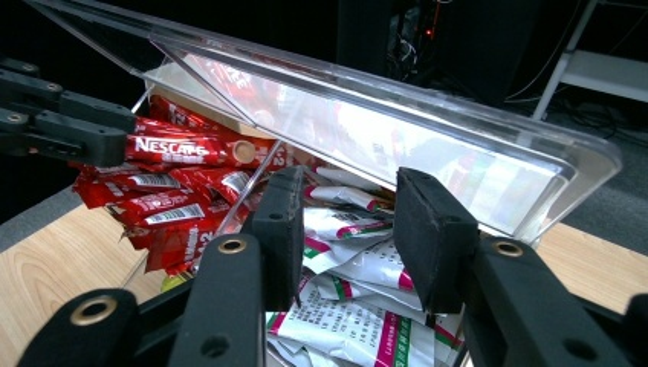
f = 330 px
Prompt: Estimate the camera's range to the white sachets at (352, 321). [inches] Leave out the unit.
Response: 6.0

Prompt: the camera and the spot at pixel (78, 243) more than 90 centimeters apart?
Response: no

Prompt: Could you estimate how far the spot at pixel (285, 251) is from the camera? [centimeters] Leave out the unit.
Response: 7.5

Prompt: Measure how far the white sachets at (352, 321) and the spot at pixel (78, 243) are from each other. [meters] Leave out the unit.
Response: 0.451

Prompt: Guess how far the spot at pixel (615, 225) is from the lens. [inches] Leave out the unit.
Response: 48.5

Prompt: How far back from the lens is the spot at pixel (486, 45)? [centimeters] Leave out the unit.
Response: 151.2

